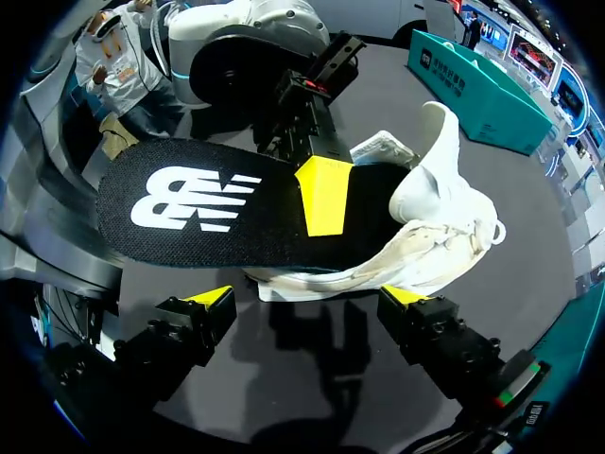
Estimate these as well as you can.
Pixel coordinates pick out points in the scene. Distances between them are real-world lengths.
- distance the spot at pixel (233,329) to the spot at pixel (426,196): 207 mm
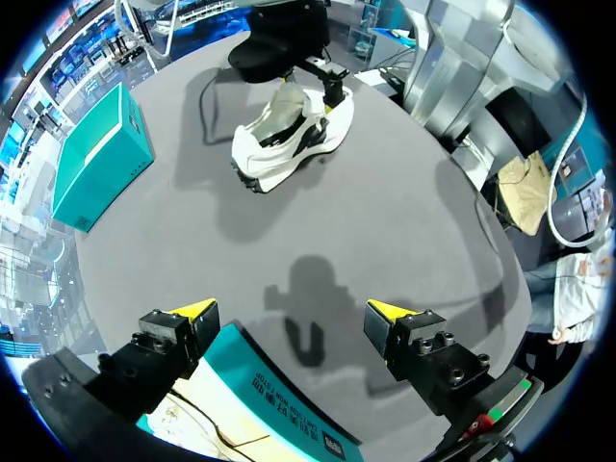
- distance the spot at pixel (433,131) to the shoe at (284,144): 748 mm
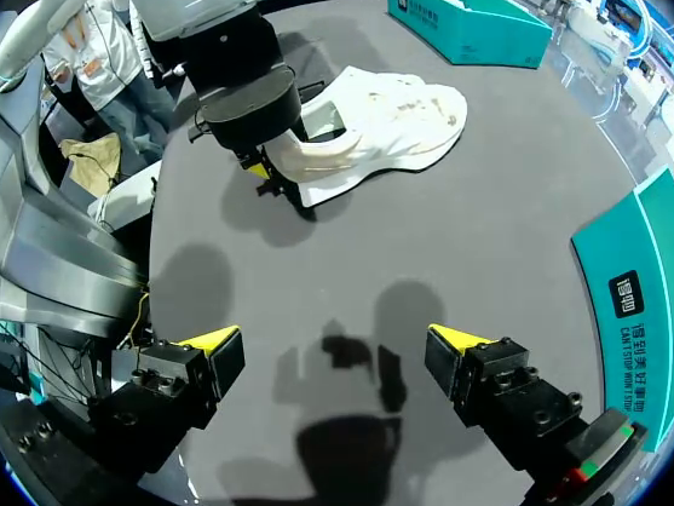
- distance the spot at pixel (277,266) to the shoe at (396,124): 214 mm
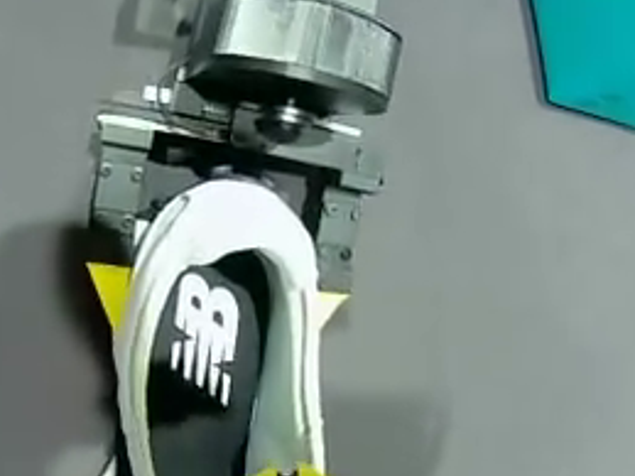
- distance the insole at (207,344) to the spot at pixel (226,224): 81 mm
